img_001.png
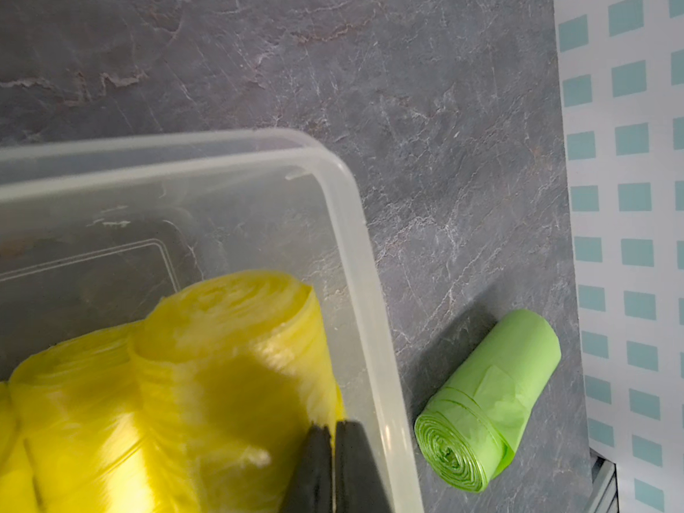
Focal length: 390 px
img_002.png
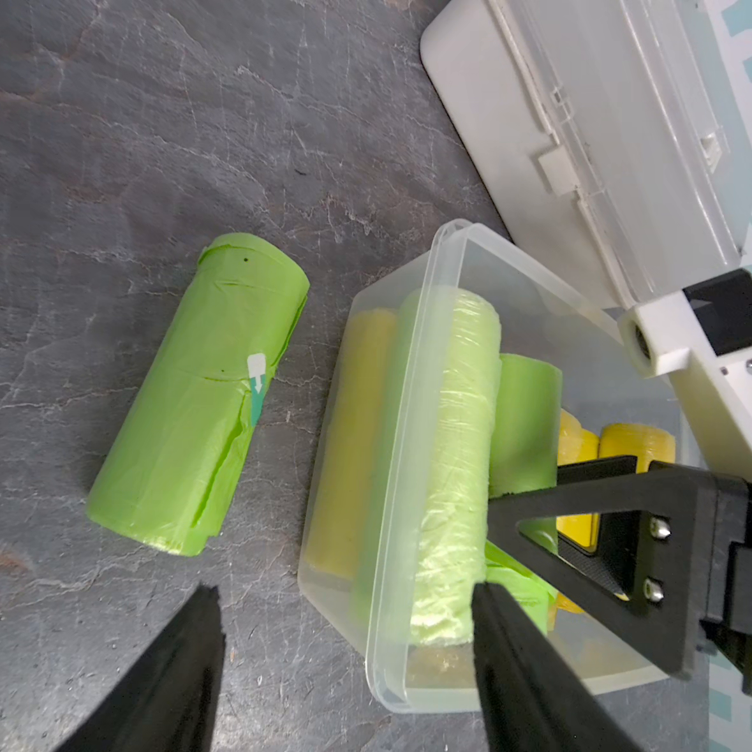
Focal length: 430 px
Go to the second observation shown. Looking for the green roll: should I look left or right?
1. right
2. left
2
